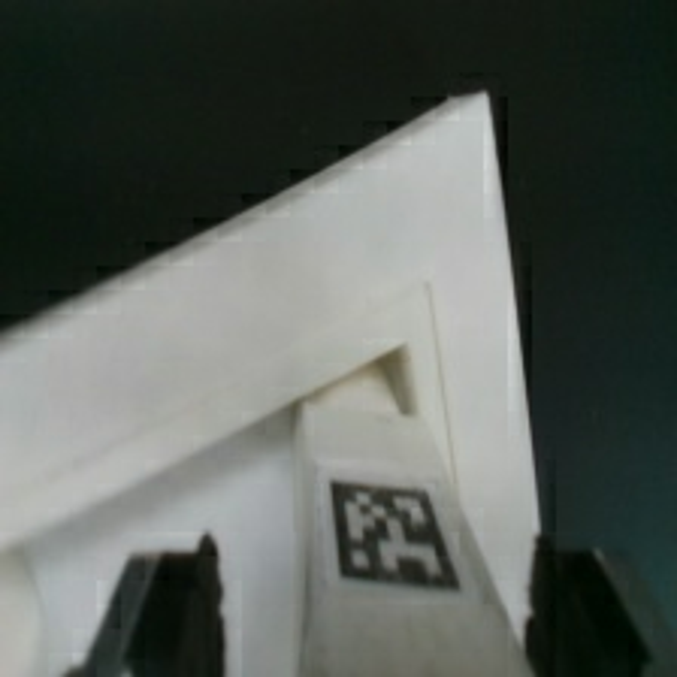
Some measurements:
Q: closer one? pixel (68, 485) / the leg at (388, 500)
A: leg at (388, 500)
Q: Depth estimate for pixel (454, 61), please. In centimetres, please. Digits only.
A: 14.0
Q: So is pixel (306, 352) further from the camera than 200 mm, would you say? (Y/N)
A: N.
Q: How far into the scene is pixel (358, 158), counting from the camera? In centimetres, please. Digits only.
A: 11.7
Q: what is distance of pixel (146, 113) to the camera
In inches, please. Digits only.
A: 5.3
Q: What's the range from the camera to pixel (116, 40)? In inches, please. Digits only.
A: 5.1
